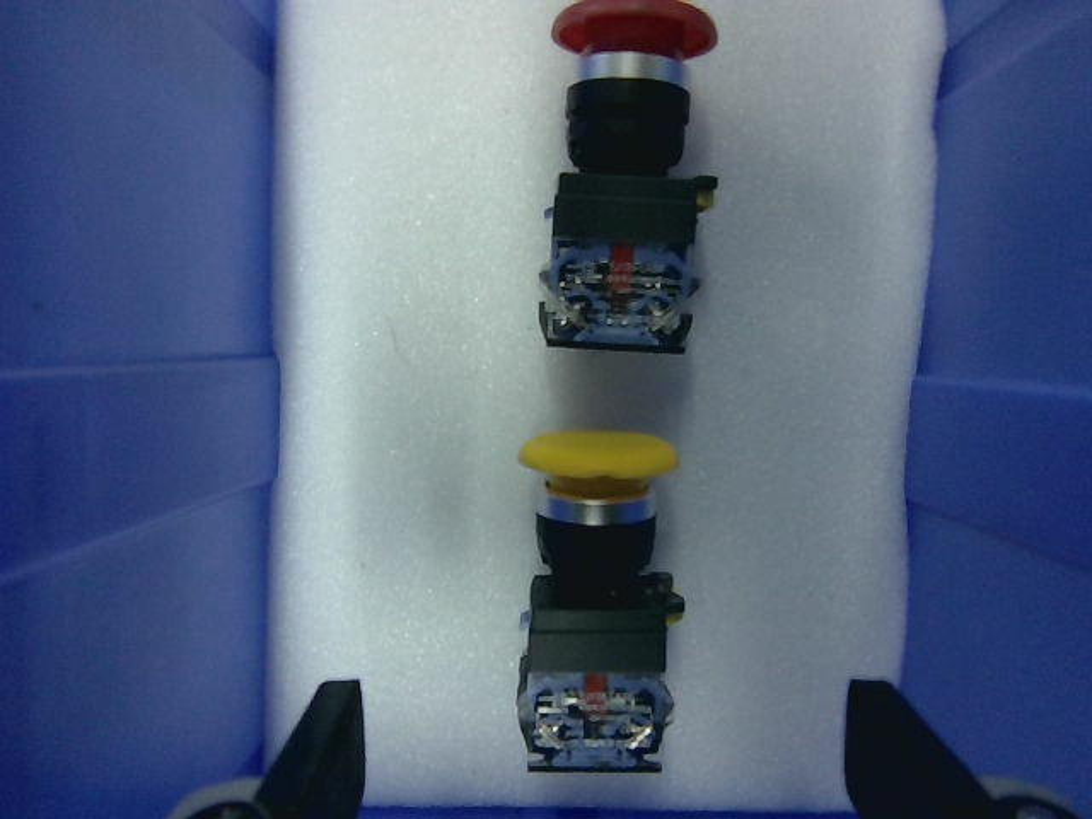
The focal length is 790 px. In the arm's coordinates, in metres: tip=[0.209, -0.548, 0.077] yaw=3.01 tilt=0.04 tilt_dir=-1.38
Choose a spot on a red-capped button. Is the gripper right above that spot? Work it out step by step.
Red-capped button: pixel (650, 26)
Going straight down, the gripper lands at: (606, 660)
Offset right in the image ≈ 0.010 m
Offset up in the image ≈ 0.143 m
Image right, in the arm's axes = (cos(yaw), sin(yaw)) = (cos(3.01), sin(3.01)) = (-0.991, 0.131)
Image up, in the arm's axes = (-sin(yaw), cos(yaw)) = (-0.131, -0.991)
Move = offset right × image right + offset up × image up = 0.010 × (-0.991, 0.131) + 0.143 × (-0.131, -0.991) = (-0.029, -0.140) m
New position = tip + move = (0.209, -0.548) + (-0.029, -0.140) = (0.180, -0.688) m
Distance to move = √((-0.029)² + (-0.140)²) = 0.143 m
Lined up (within 0.02 m)? 0.143 ≥ 0.02, so no
